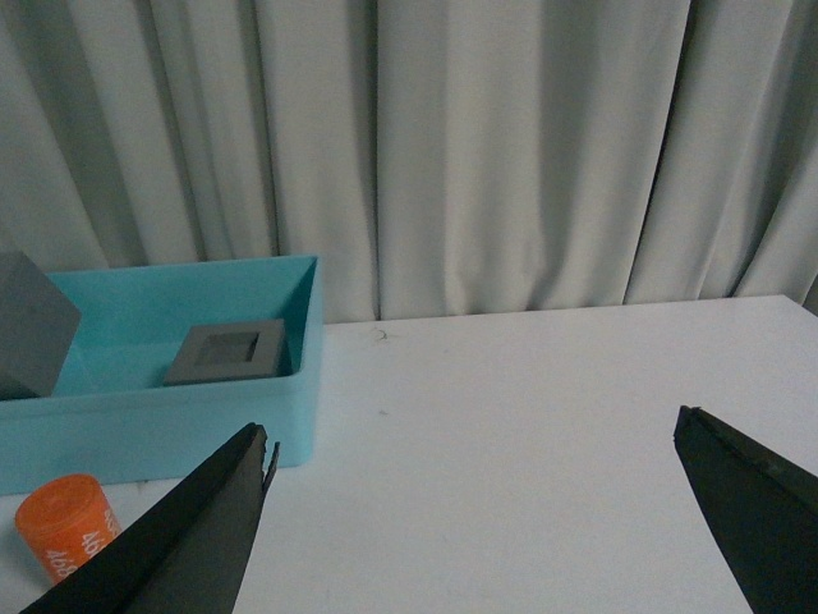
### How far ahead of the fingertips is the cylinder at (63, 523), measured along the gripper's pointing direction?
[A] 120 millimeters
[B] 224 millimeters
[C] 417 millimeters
A

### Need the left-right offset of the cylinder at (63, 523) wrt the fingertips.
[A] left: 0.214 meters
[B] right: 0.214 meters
A

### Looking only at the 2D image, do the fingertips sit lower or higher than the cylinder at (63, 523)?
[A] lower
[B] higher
B

